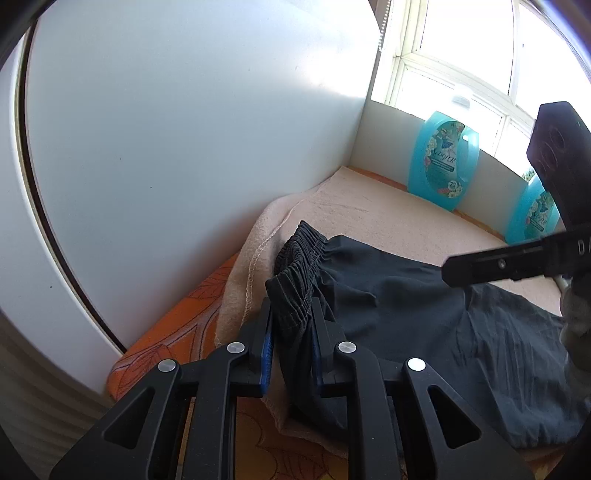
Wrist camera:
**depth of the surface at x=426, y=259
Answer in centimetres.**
25

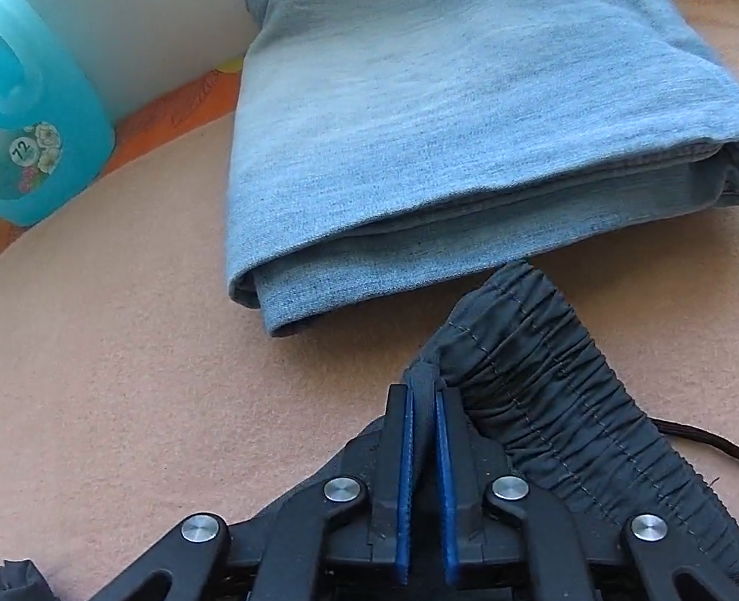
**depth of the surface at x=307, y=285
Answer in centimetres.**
16

